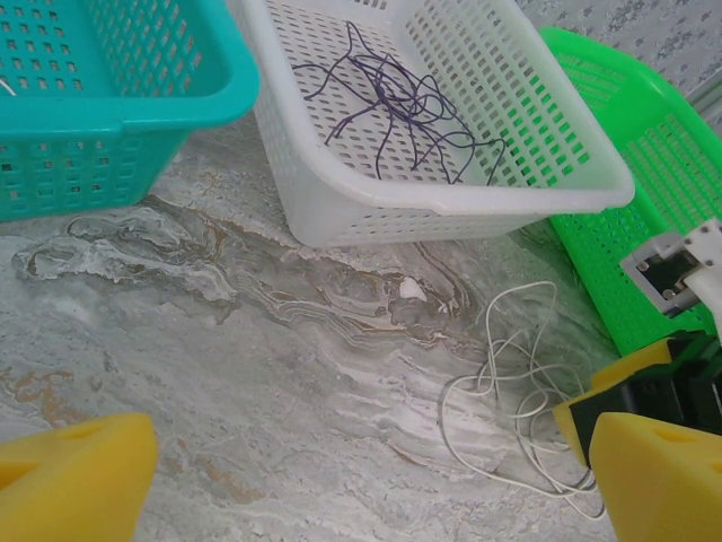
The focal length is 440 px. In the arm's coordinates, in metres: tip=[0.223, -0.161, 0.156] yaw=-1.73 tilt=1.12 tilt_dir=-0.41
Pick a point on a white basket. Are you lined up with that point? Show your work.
White basket: at (485, 53)
Going straight down, the gripper lands at: (225, 510)
Offset right in the picture ~ 0.145 m
Offset up in the picture ~ 0.369 m
Picture right, in the arm's axes = (cos(yaw), sin(yaw)) = (cos(-1.73), sin(-1.73)) = (-0.159, -0.987)
Picture up, in the arm's axes = (-sin(yaw), cos(yaw)) = (0.987, -0.159)
Move = offset right * picture right + offset up * picture up = 0.145 * (-0.159, -0.987) + 0.369 * (0.987, -0.159) = (0.341, -0.202) m
Goal = tip + move = (0.223, -0.161) + (0.341, -0.202) = (0.564, -0.363) m
Length of the move = sqrt(0.341**2 + (-0.202)**2) = 0.396 m
Lined up (within 0.02 m)? 0.396 >= 0.02, so no
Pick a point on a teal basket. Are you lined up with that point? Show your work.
Teal basket: at (114, 79)
Going straight down, the gripper lands at: (225, 510)
Offset right in the picture ~ -0.115 m
Offset up in the picture ~ 0.224 m
Picture right, in the arm's axes = (cos(yaw), sin(yaw)) = (cos(-1.73), sin(-1.73)) = (-0.159, -0.987)
Picture up, in the arm's axes = (-sin(yaw), cos(yaw)) = (0.987, -0.159)
Move = offset right * picture right + offset up * picture up = -0.115 * (-0.159, -0.987) + 0.224 * (0.987, -0.159) = (0.239, 0.078) m
Goal = tip + move = (0.223, -0.161) + (0.239, 0.078) = (0.462, -0.083) m
Length of the move = sqrt(0.239**2 + 0.078**2) = 0.251 m
Lined up (within 0.02 m)? 0.251 >= 0.02, so no
